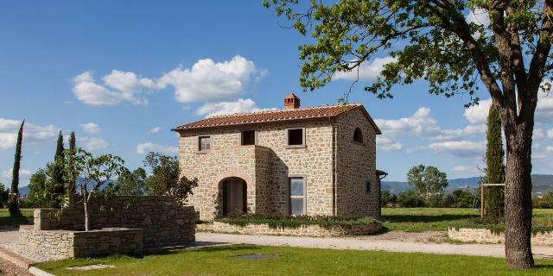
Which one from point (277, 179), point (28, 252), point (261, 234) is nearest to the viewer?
point (28, 252)

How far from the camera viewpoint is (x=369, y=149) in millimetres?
26875

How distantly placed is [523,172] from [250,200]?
14.7 meters

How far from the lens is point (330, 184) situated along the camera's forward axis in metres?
23.0

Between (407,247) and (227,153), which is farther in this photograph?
(227,153)

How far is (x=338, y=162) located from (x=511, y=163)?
41.8 ft

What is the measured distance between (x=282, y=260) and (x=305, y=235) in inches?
316

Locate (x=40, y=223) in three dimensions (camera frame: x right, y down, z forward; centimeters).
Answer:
(-648, 236, 1403)

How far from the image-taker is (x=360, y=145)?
25656 millimetres

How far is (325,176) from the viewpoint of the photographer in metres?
23.2

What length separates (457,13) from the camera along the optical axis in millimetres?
10875

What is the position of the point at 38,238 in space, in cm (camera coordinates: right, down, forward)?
(-646, 273, 1389)

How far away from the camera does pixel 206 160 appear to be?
25.5 metres

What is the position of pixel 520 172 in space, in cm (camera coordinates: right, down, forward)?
(509, 71, 1068)

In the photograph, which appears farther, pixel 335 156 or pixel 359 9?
pixel 335 156

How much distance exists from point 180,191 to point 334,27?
50.4 feet

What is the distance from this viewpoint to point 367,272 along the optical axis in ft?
33.6

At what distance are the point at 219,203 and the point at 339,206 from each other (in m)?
5.89

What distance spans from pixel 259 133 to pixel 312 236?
7.46 metres

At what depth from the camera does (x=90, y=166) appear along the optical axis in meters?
14.5

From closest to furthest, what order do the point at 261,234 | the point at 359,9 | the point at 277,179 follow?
the point at 359,9
the point at 261,234
the point at 277,179

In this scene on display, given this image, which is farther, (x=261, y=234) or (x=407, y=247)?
(x=261, y=234)

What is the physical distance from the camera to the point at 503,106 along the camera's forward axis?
10.9 metres
